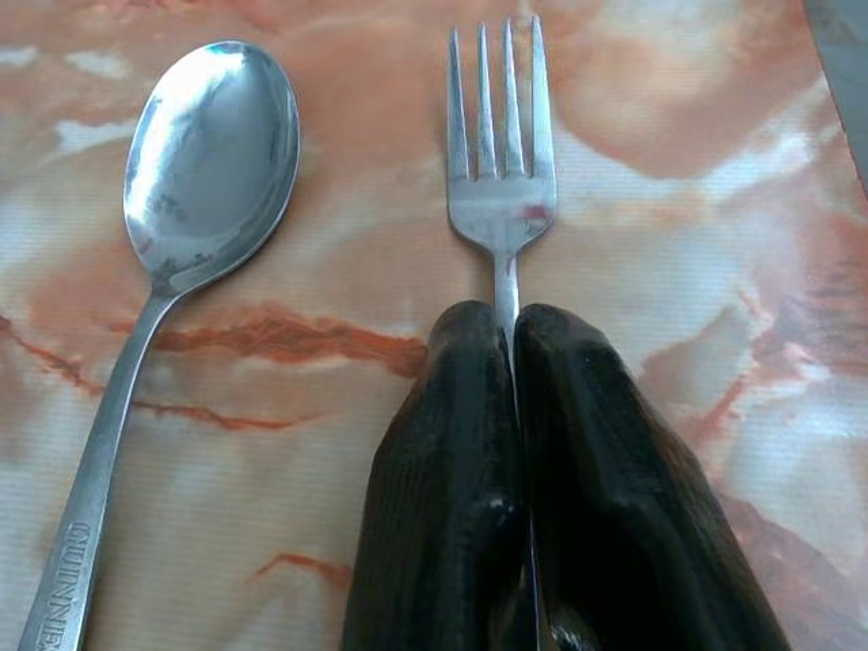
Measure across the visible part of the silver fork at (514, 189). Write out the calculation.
Real size: about 2.4 cm
Edges: (447, 191), (555, 189)
Size in pixels = sqrt((555 - 447)^2 + (191 - 189)^2) = 108 px
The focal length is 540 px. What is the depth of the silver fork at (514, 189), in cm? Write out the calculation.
Distance = focal length * real size / size in pixels = 540 * 2.4 / 108 = 12.0 cm
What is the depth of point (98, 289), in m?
0.13
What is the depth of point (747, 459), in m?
0.09
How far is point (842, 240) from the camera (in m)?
0.11
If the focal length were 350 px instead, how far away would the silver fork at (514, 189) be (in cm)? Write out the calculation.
Distance = focal length * real size / size in pixels = 350 * 2.4 / 108 = 7.8 cm
